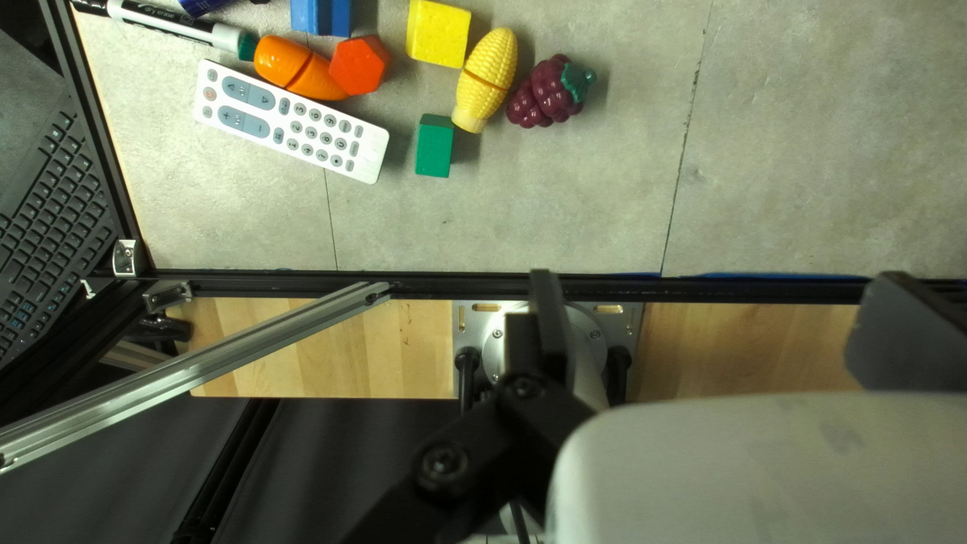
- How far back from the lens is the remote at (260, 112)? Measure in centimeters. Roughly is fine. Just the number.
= 42
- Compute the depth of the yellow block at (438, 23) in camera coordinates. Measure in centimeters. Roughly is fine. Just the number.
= 38
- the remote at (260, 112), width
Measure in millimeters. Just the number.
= 46
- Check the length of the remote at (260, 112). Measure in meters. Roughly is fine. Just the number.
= 0.15
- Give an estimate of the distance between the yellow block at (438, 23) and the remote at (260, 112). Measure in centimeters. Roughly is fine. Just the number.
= 16
